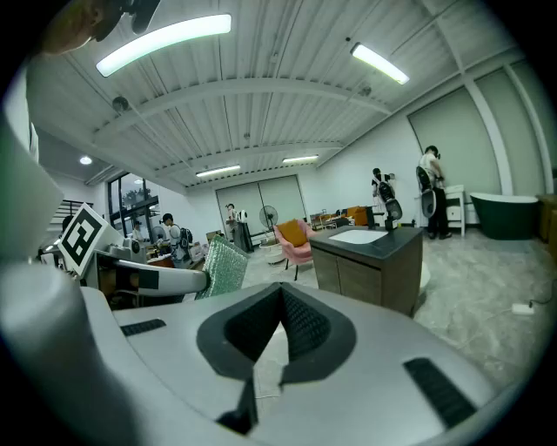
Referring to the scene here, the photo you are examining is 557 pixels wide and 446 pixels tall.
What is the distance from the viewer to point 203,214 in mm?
4519

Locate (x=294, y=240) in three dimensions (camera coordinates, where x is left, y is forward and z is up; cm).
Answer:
(-25.8, 226.0, -38.3)

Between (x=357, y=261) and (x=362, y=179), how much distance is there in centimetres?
384.2

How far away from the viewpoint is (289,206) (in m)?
5.32

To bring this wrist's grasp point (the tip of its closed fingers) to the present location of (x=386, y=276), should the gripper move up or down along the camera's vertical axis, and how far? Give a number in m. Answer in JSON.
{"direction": "down", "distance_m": 0.215}

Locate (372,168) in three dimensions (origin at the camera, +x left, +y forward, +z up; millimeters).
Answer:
(-2588, 3115, 1413)

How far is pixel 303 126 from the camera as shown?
2642 mm

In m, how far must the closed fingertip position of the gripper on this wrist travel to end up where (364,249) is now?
0.70

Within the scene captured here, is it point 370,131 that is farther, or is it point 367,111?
point 370,131

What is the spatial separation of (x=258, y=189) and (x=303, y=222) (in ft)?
10.15

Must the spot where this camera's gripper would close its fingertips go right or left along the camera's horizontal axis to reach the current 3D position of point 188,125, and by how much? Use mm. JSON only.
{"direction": "left", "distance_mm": 1526}

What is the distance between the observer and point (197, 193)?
4435mm

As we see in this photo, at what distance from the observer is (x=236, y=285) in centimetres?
18.1

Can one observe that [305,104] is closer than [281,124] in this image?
Yes

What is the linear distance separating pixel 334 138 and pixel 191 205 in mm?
5420

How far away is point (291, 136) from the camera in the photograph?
2.96m

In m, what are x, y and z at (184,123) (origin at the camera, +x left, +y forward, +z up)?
(1.568, 1.581, 1.568)

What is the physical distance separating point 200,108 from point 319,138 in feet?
10.04

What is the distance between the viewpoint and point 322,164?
5.13 meters

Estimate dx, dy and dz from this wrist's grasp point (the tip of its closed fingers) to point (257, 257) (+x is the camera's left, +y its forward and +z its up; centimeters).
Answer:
(63.2, 348.8, -103.5)

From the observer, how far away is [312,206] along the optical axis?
17.882 ft

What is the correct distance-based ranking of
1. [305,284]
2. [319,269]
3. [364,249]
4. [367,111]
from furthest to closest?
1. [367,111]
2. [305,284]
3. [319,269]
4. [364,249]

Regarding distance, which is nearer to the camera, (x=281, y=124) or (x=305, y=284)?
(x=305, y=284)

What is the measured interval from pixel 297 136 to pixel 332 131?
972mm

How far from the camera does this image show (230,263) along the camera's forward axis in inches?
6.82

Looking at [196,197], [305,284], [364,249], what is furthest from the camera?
[196,197]

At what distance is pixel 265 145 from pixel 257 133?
568 mm
